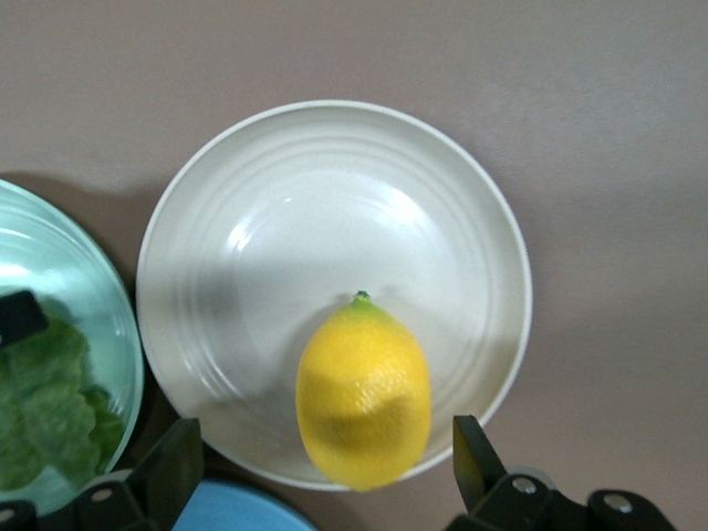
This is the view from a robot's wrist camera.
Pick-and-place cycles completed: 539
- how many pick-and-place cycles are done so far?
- 539 cycles
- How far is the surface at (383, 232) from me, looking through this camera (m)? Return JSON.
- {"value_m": 0.225}
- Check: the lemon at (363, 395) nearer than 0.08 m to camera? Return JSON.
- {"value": false}
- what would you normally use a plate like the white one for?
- It's normally used for serving or holding food.
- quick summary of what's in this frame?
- A yellow lemon sits on a white plate, with leafy greens on a teal plate to the left, part of a blue round item at the bottom and black gripper parts along the lower edge.
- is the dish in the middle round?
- Yes, the dish in the middle is round.
